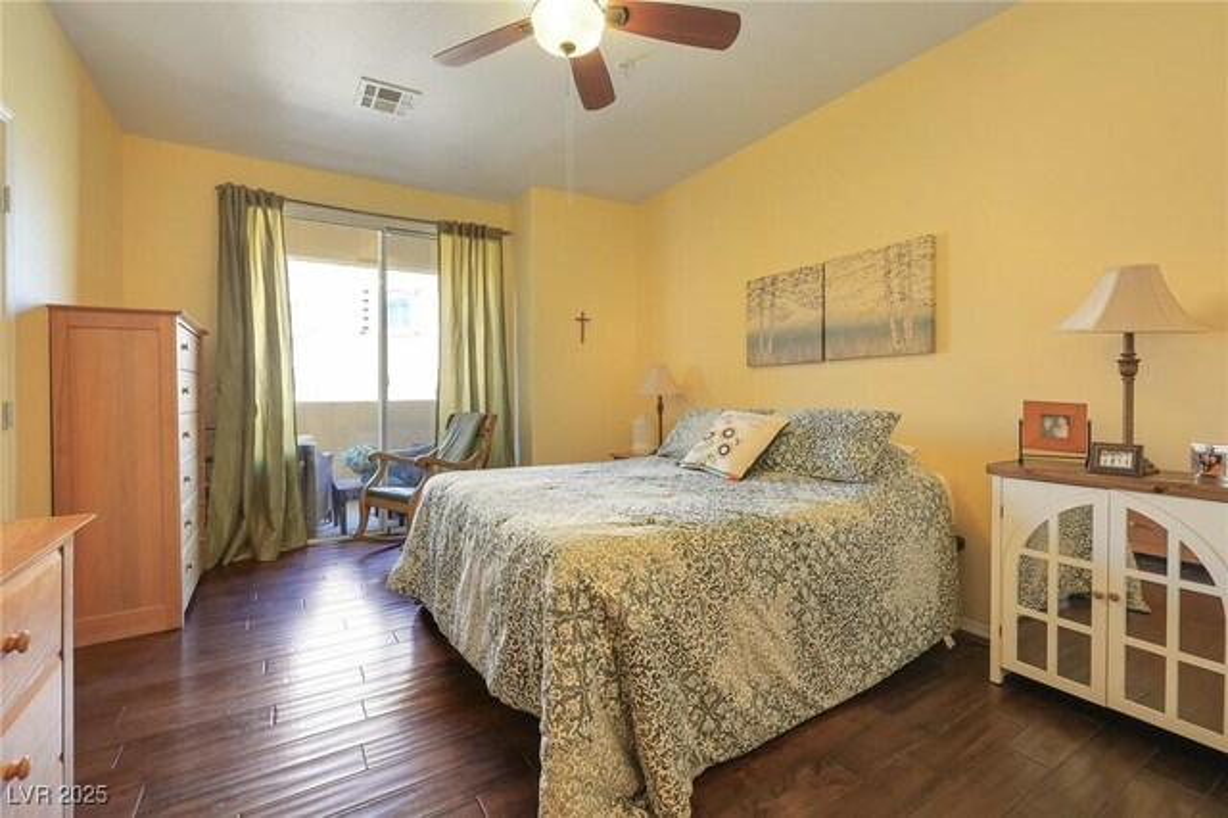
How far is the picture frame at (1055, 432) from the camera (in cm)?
195.2
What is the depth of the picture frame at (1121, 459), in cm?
169.2
